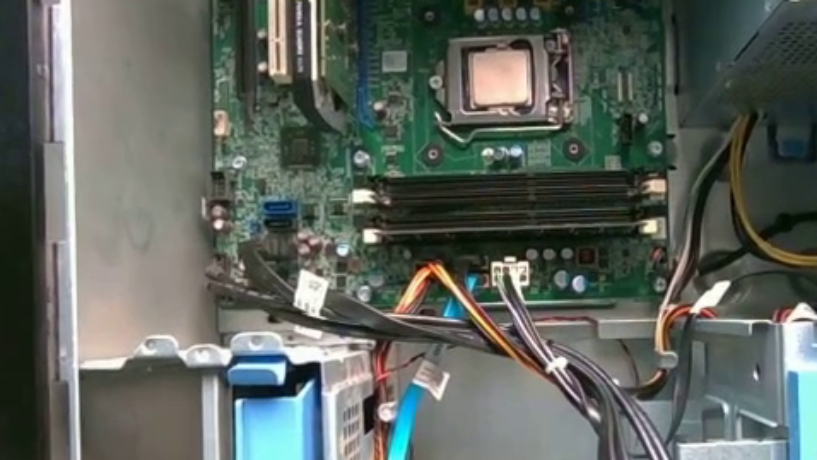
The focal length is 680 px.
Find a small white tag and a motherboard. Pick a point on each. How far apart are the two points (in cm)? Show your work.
Small white tag: at (431, 378), depth ≈ 32.5 cm
Motherboard: at (441, 84), depth ≈ 36.0 cm
Offset in the image plane ≈ 15.3 cm
Depth offset = 36.0 − 32.5 = 3.5 cm
Distance = √(offset in the image plane² + depth offset²) = √(15.3² + 3.5²) = 15.7 cm
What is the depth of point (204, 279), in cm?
35.6
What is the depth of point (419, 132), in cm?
36.4
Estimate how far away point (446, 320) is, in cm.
31.6
